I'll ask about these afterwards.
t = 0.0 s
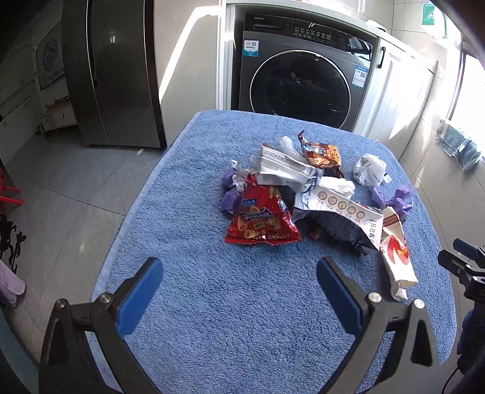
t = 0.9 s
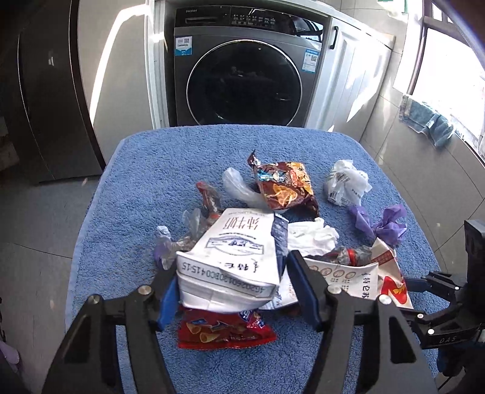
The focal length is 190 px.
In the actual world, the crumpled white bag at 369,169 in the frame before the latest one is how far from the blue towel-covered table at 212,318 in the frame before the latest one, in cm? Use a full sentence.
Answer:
The real-world distance between the crumpled white bag at 369,169 in the frame before the latest one and the blue towel-covered table at 212,318 in the frame before the latest one is approximately 34.4 cm.
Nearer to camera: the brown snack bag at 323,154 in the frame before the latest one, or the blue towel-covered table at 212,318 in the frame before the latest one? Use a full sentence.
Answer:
Of the brown snack bag at 323,154 in the frame before the latest one and the blue towel-covered table at 212,318 in the frame before the latest one, nearest the camera position is the blue towel-covered table.
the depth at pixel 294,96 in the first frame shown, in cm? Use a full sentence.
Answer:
Looking through the camera, pixel 294,96 in the first frame shown is about 72.5 cm away.
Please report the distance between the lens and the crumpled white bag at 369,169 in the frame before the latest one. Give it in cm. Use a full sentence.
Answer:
The range from the camera to the crumpled white bag at 369,169 in the frame before the latest one is 28.1 cm.
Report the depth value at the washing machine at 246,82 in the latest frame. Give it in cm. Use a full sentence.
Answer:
By my estimate, the washing machine at 246,82 in the latest frame is 62.2 cm from the camera.
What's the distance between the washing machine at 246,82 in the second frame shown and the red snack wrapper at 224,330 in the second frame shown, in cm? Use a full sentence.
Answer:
The real-world distance between the washing machine at 246,82 in the second frame shown and the red snack wrapper at 224,330 in the second frame shown is approximately 76.7 cm.
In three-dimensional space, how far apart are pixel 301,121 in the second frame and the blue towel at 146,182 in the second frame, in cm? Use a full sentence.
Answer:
The segment joining pixel 301,121 in the second frame and the blue towel at 146,182 in the second frame has a length of 78.2 cm.
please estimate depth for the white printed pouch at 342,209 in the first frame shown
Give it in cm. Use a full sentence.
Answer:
The white printed pouch at 342,209 in the first frame shown has a depth from the camera of 20.4 cm.
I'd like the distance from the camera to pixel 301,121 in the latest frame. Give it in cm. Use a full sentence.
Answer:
Seen from the camera, pixel 301,121 in the latest frame lies at a depth of 79.3 cm.
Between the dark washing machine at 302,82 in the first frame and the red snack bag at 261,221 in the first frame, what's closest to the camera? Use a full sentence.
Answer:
Depth-wise, of the dark washing machine at 302,82 in the first frame and the red snack bag at 261,221 in the first frame, the nearer is the red snack bag.
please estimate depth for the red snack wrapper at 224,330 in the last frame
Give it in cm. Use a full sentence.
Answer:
Seen from the camera, the red snack wrapper at 224,330 in the last frame lies at a depth of 12.6 cm.
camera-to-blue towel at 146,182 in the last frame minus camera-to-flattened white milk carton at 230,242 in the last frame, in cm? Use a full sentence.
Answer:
Seen from the camera, the blue towel at 146,182 in the last frame lies further off than the flattened white milk carton at 230,242 in the last frame by about 13.5 cm.
